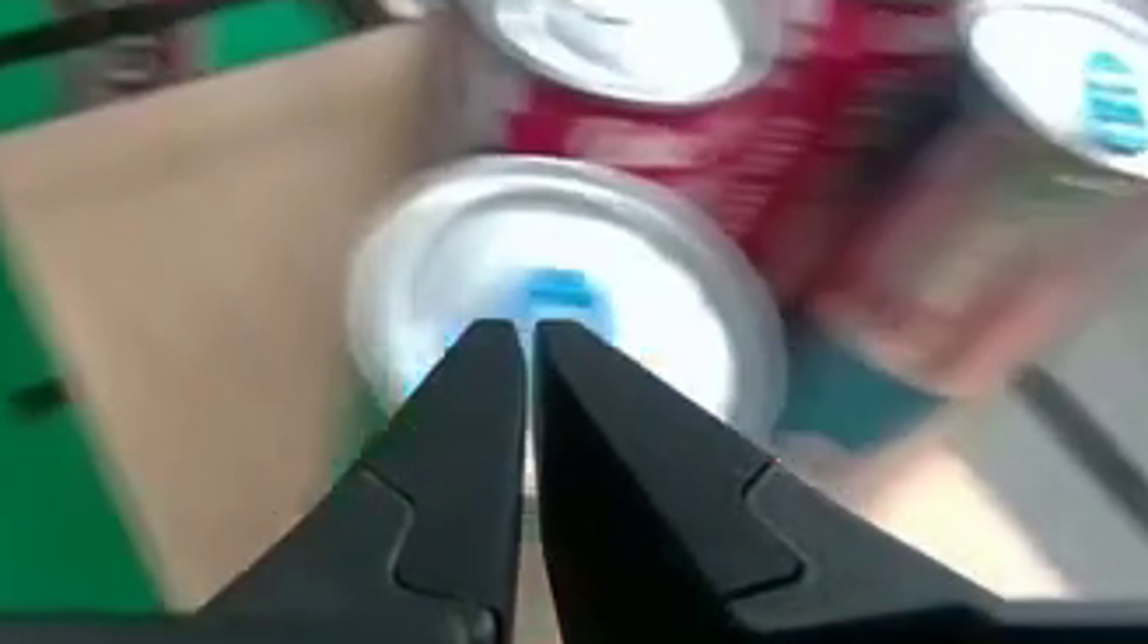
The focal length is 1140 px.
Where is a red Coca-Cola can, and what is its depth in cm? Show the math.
Location: (610, 33)
Opposite edges: (448, 5), (757, 83)
Size in the image = √((757 − 448)² + (83 − 5)²) = 319 px
True size ≈ 5.5 cm
Distance = focal length × true size / size in the image = 1140 × 5.5 / 319 = 19.7 cm
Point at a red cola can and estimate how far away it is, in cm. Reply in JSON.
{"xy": [1111, 127], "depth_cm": 18.9}
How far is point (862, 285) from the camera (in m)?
0.23
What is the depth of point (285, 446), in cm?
26.9
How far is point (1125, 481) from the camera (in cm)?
146.4
